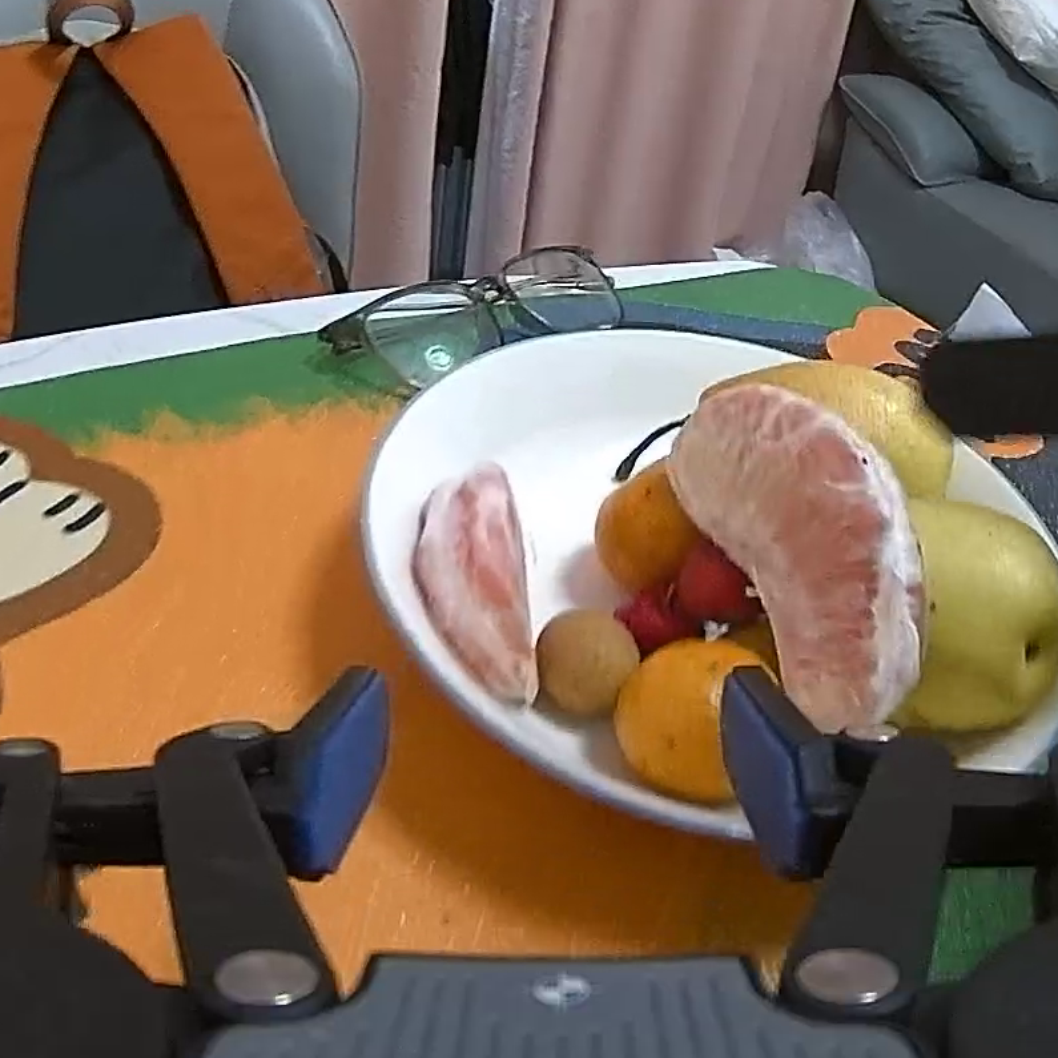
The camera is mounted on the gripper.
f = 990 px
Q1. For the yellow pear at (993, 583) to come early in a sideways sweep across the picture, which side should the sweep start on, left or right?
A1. Right.

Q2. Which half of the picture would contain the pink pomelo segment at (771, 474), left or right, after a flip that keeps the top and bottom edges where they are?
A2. Left.

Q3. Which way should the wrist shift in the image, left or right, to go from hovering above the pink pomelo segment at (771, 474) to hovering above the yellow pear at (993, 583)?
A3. Right.

